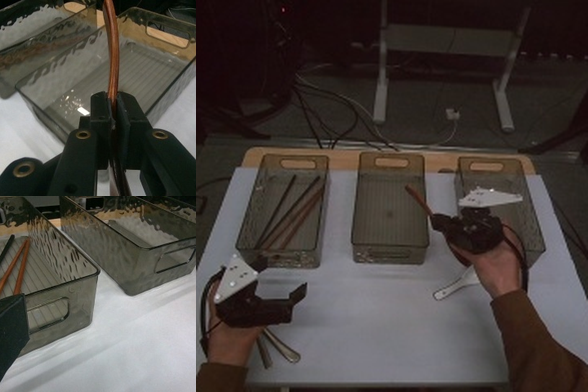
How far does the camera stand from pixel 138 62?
34.2 centimetres

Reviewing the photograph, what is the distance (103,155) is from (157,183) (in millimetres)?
23

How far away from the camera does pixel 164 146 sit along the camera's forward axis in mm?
63

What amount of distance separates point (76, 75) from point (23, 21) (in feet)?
0.749

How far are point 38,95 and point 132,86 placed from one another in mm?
155

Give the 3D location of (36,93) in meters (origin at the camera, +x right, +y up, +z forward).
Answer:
(-0.091, 0.007, 0.258)

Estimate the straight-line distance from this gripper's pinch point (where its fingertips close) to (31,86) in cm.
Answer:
16.6

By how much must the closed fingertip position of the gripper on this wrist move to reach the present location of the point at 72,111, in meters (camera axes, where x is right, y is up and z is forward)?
(-0.047, -0.015, 0.170)

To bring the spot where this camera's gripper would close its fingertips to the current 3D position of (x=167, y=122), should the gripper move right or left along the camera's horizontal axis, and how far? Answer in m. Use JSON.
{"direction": "right", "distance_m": 0.094}

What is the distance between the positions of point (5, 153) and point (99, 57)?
0.219m

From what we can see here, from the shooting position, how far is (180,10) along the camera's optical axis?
1.718m

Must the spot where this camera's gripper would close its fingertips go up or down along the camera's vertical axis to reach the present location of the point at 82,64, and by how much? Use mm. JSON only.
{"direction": "up", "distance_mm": 63}

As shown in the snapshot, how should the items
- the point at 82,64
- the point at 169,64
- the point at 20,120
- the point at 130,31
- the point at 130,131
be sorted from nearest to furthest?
the point at 130,131 → the point at 20,120 → the point at 82,64 → the point at 169,64 → the point at 130,31

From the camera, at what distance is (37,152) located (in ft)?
0.799

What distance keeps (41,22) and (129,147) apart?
1.524ft

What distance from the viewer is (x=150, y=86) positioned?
30.2cm

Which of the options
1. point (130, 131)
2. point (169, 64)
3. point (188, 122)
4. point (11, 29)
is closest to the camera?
point (130, 131)

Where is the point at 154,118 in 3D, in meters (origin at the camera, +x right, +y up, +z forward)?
(0.072, -0.026, 0.228)

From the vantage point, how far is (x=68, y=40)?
1.156 ft

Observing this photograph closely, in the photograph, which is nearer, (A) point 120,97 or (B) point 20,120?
(A) point 120,97

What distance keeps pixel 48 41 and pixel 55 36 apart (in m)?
0.017

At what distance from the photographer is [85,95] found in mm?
301

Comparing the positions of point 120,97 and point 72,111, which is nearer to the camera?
point 120,97

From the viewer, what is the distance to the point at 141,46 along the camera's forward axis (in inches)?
14.52

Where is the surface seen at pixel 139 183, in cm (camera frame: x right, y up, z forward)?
(4.9, -10.1, 21.1)

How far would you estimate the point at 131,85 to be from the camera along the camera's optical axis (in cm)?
30.8

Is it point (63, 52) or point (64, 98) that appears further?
point (64, 98)
